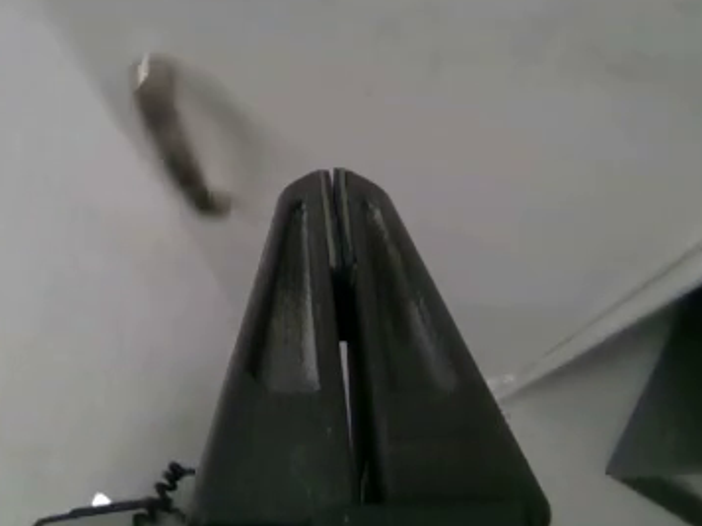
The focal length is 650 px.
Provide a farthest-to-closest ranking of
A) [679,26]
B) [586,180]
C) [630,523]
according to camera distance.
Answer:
[630,523], [586,180], [679,26]

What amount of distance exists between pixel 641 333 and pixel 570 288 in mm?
533

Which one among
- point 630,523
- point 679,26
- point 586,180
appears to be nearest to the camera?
point 679,26

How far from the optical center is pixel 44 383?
981mm

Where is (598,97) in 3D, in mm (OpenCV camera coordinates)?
(107, -73, 291)

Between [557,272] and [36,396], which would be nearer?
[557,272]

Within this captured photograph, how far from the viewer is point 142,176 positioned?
106.2 centimetres

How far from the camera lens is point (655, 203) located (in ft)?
1.120

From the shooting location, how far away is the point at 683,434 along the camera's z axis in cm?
71.0

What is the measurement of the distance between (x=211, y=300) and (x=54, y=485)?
0.358 meters

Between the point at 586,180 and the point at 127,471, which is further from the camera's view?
the point at 127,471

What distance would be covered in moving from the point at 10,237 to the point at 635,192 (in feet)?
3.308

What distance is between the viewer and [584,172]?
1.125 ft

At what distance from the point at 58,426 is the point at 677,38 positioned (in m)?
0.972

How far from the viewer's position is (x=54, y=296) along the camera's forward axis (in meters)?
1.015

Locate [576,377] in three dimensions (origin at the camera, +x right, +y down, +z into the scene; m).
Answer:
(0.309, 0.157, 0.938)

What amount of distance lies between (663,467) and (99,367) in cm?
76.4

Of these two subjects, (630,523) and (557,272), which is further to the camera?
(630,523)

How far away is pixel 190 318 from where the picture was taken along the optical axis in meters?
0.994

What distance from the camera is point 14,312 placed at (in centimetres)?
101.2

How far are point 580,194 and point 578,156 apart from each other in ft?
0.116

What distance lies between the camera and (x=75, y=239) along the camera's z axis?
1037mm

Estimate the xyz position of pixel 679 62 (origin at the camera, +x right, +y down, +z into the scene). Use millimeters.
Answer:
(125, -77, 256)
